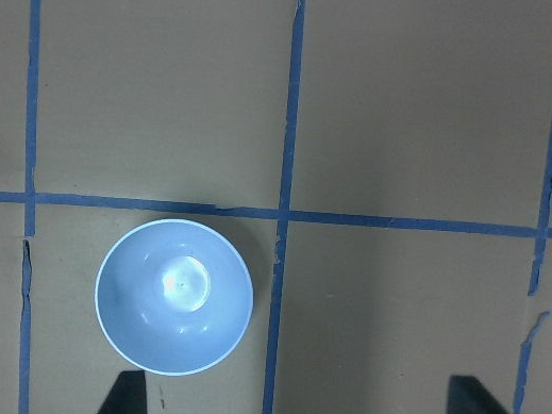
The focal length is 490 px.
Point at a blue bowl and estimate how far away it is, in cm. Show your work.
Position in the image: (173, 292)
Edge pixels: (95, 297), (252, 297)
Size in pixels = 252 − 95 = 157 px
Actual size ≈ 13.6 cm
Distance = focal length × actual size / size in pixels = 490 × 13.6 / 157 = 42.4 cm
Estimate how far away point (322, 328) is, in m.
0.478
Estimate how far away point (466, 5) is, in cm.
44.2
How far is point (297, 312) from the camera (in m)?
0.478
